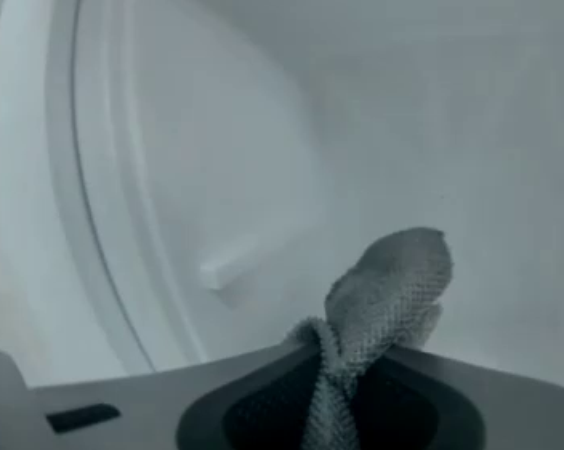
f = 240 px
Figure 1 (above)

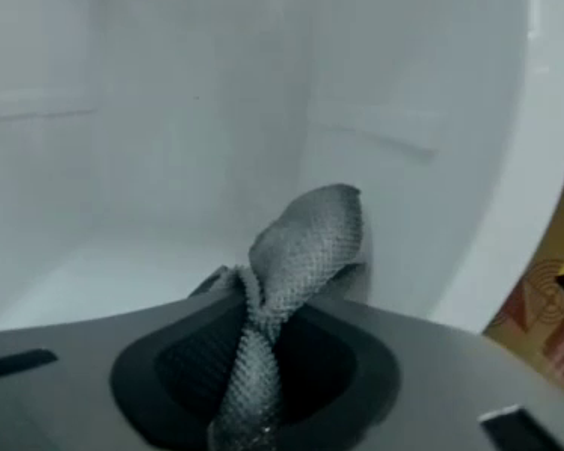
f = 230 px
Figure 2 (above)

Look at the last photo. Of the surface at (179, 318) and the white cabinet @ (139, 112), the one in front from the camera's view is the surface at (179, 318).
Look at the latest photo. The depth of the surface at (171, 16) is 11.4 cm.
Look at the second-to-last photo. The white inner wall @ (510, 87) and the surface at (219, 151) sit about 22.3 cm from each other.
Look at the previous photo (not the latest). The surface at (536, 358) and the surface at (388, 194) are 21.9 cm apart.
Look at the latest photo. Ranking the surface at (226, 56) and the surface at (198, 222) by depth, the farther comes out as the surface at (198, 222).
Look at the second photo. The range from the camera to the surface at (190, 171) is 17.6 cm.
